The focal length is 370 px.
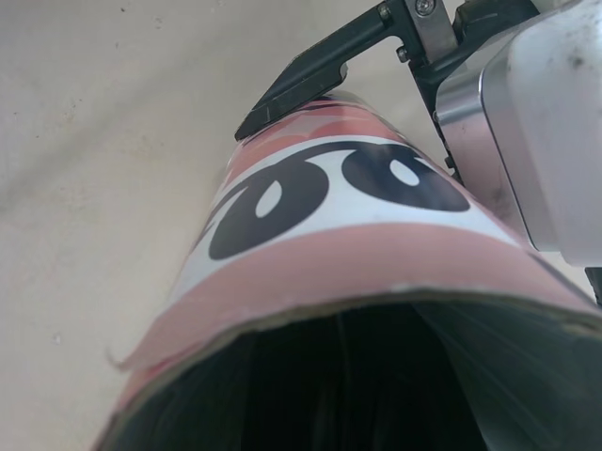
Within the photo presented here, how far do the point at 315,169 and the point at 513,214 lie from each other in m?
0.046

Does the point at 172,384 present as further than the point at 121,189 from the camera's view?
No

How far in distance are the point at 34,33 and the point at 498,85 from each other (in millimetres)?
152

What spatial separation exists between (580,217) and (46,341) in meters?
0.182

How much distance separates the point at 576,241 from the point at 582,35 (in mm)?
38

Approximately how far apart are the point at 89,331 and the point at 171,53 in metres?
0.120

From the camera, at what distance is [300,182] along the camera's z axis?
68 millimetres

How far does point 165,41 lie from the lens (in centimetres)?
14.8

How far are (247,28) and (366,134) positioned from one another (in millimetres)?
107

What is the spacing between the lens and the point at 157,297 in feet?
0.533

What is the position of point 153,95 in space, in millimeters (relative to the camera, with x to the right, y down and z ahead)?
(-60, -52, 149)

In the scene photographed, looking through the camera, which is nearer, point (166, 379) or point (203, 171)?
point (166, 379)

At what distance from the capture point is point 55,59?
0.135 m

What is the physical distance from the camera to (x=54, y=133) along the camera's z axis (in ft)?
0.454

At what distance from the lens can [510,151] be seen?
75 millimetres

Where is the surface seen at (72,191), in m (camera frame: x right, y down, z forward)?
(-0.090, -0.013, 0.144)

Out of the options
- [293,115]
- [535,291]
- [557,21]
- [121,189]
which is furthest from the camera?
[121,189]

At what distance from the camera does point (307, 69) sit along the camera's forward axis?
11.6cm

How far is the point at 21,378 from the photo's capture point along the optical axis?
14.7 cm

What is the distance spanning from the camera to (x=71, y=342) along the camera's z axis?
5.98 inches

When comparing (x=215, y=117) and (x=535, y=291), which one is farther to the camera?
(x=215, y=117)

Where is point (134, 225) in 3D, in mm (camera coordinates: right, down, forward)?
(-70, 0, 154)

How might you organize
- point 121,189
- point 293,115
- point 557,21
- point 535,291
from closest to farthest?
point 535,291 → point 557,21 → point 293,115 → point 121,189
